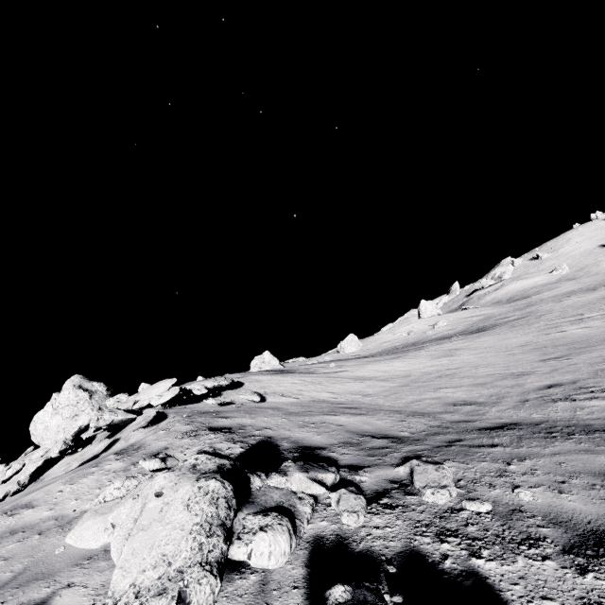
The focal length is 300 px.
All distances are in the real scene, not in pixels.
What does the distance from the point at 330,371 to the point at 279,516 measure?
16.3 metres

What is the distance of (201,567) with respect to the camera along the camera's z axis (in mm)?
2145

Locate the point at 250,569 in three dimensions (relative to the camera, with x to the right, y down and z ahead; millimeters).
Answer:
(-525, 2671, 3025)

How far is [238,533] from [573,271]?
106 metres

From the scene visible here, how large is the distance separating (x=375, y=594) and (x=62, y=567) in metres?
3.62

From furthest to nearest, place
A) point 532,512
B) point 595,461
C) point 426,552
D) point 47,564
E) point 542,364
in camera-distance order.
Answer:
point 542,364, point 595,461, point 47,564, point 532,512, point 426,552

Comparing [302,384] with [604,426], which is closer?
[604,426]

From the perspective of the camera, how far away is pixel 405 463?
4.78 meters

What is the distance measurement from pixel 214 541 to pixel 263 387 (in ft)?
38.8

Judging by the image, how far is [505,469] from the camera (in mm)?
4312

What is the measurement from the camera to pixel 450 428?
23.0 feet

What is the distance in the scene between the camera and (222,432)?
22.8 ft

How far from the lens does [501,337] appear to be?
21906 mm

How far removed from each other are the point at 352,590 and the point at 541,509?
2538 mm

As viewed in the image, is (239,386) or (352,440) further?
(239,386)

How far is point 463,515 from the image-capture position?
344 centimetres

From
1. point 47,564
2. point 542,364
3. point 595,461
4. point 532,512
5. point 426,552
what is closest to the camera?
point 426,552

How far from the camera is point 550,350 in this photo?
1457 centimetres

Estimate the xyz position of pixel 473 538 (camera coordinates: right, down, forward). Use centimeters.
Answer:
(174, 240, 308)

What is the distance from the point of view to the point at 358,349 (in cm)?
4172

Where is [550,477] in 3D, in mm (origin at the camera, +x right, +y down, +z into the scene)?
(3259, 2303, 3973)

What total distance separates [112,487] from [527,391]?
1088 centimetres

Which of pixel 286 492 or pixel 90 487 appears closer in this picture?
pixel 286 492
